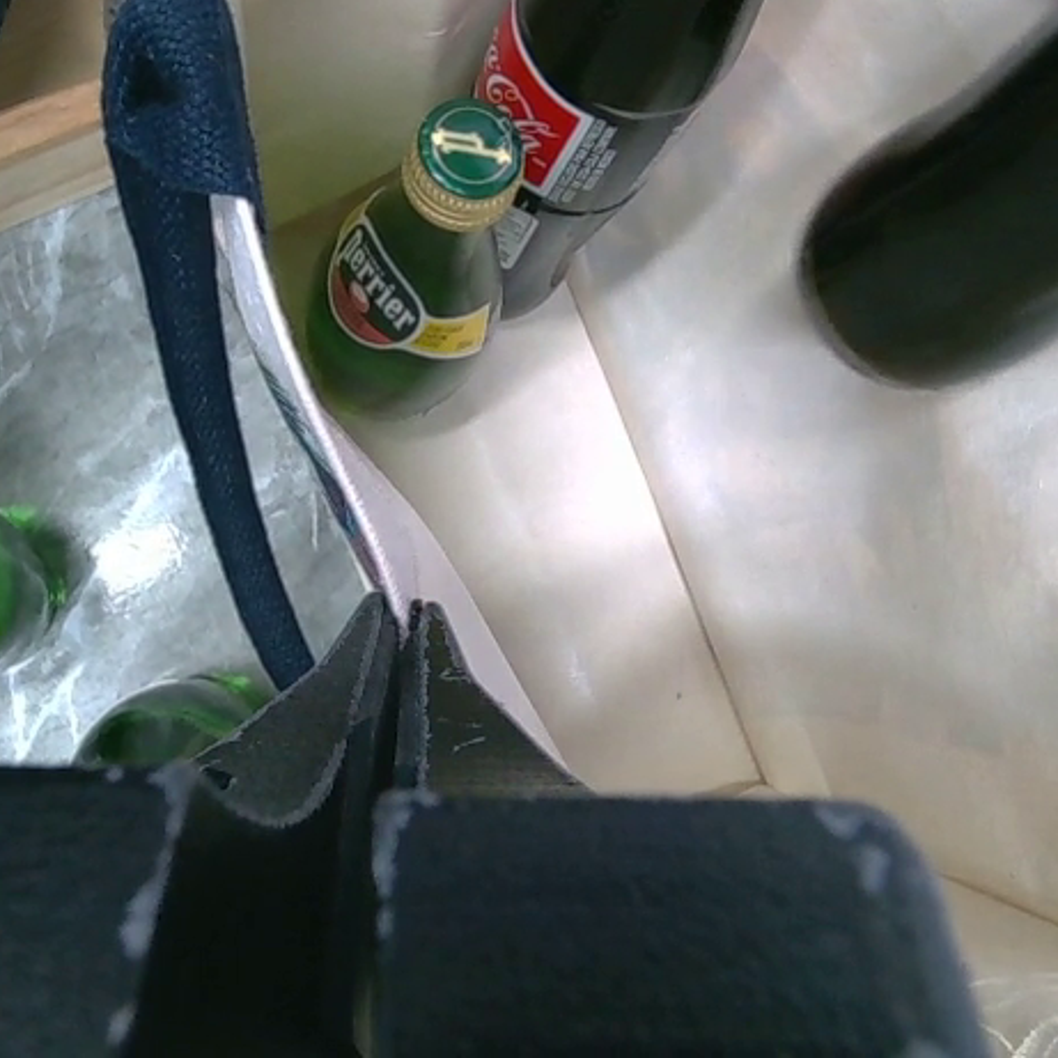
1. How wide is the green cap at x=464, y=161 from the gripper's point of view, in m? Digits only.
0.025
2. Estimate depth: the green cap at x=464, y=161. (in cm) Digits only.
20.6
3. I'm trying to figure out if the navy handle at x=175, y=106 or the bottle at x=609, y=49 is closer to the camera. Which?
navy handle
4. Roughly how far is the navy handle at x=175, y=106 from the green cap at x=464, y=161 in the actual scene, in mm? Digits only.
91
